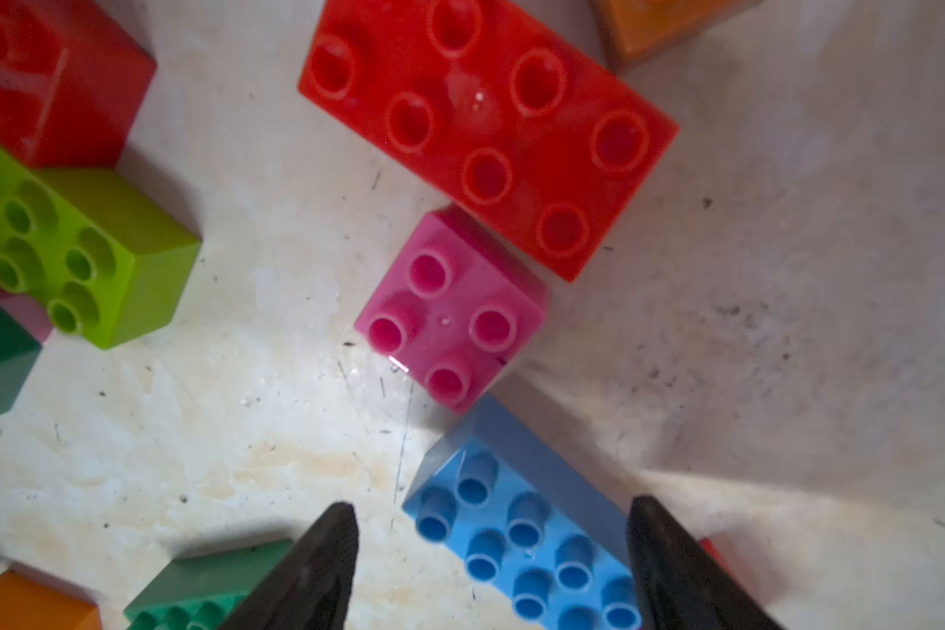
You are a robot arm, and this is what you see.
Operator: If the orange-brown block at [668, 8] were pushed directly toward the centre of the photo, which way would it move in the image, right or left?
[A] right
[B] left
Robot: [B]
Operator: Of the orange-brown block at [668, 8] or the long red block at [487, 110], which one would someone be wrong to call the one on the left in this photo?
[A] the long red block
[B] the orange-brown block
Robot: [B]
Operator: Which would a lidar pulse from the camera bounce back from later: the light blue block at [523, 548] or the orange-brown block at [668, 8]?
[A] the orange-brown block
[B] the light blue block
Robot: [B]
